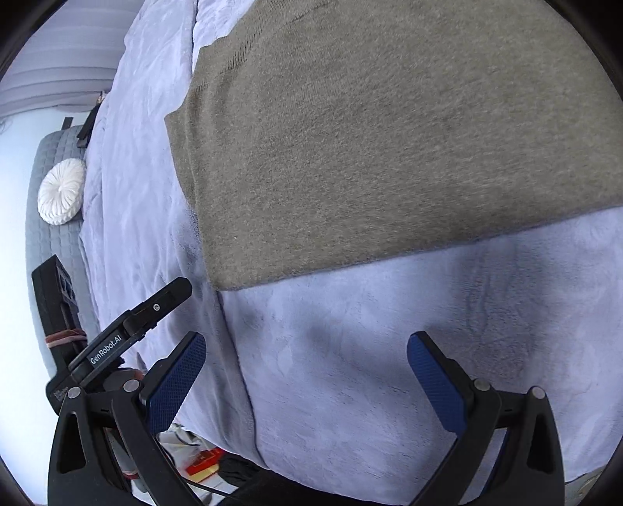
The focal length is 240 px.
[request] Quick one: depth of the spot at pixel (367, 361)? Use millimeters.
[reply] Roughly 139 millimeters from the viewpoint.
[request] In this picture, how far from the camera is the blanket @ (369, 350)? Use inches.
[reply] Maybe 5.4 inches.
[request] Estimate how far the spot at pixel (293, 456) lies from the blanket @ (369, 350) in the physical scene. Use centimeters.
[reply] I get 17.2 centimeters.
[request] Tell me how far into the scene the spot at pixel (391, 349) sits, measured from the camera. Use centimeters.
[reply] About 12.8 centimeters.
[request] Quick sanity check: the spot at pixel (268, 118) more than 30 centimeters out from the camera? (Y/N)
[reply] N
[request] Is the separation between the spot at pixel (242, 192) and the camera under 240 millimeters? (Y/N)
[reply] Y
